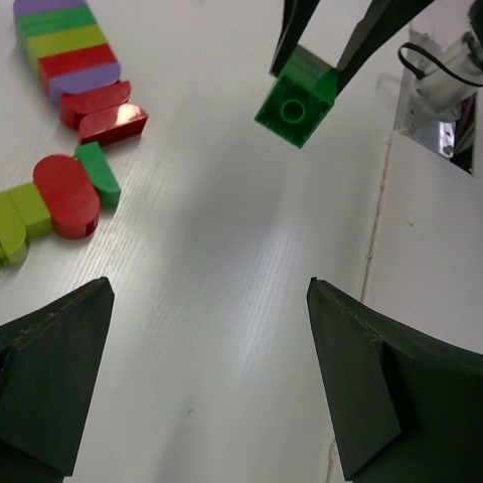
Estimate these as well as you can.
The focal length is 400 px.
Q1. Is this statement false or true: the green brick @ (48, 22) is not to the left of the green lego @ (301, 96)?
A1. false

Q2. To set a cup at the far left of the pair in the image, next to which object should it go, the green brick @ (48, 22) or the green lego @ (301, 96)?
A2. the green brick

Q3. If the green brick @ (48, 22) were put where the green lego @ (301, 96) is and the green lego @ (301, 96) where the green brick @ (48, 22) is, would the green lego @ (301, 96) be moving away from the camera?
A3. yes

